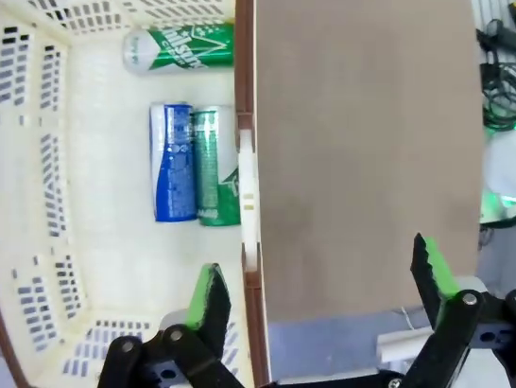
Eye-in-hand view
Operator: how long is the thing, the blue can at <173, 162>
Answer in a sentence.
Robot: From one end to the other, the blue can at <173, 162> is roughly 126 mm.
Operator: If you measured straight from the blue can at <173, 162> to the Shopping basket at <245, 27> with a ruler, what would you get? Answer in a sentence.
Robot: Between the blue can at <173, 162> and the Shopping basket, the distance is 195 mm.
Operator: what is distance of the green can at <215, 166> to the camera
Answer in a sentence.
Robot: The scene depth at the green can at <215, 166> is 363 mm.
